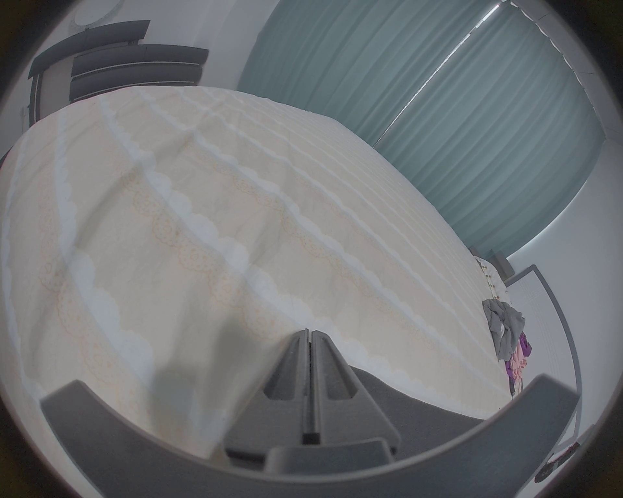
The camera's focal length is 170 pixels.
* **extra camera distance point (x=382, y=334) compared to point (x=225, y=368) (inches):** 2.5
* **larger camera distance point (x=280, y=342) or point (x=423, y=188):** point (x=423, y=188)
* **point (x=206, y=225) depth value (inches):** 4.1
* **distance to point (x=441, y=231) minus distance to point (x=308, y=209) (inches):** 16.4
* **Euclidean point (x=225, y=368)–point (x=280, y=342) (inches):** 1.3
